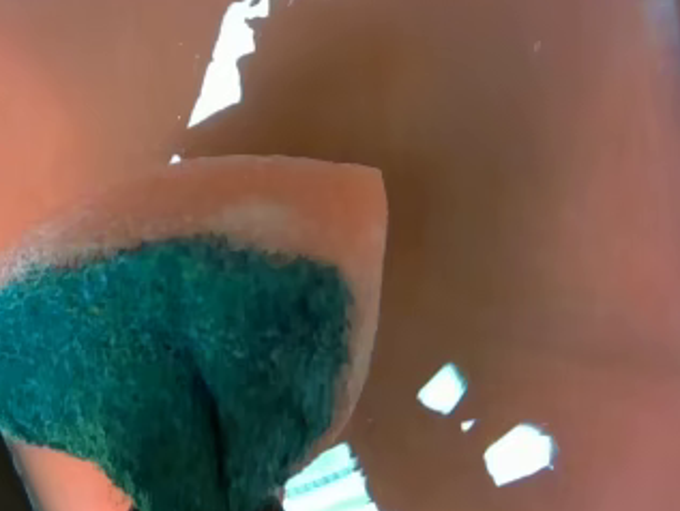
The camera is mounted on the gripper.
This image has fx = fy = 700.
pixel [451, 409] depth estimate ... 17.1 cm.
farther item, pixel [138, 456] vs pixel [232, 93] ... Pixel [232, 93].
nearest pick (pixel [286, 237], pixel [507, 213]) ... Pixel [286, 237].
